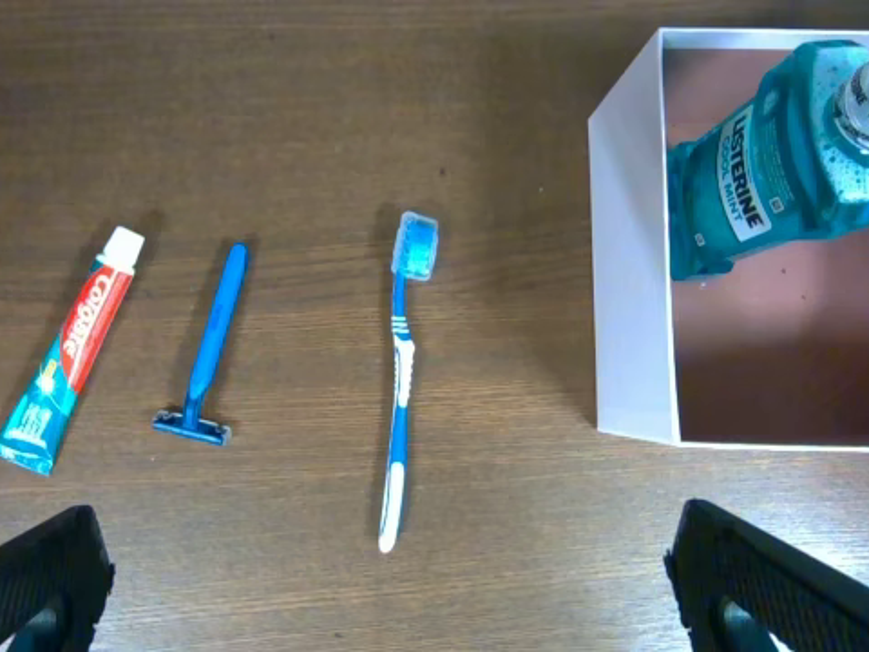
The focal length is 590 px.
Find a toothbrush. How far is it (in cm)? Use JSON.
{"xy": [415, 250], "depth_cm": 33.3}
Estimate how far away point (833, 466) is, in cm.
33.8
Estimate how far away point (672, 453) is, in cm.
33.7
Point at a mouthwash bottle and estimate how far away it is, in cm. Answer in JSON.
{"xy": [784, 178], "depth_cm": 23.3}
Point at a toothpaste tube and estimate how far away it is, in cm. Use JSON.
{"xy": [28, 442], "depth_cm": 31.9}
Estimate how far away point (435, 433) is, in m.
0.336
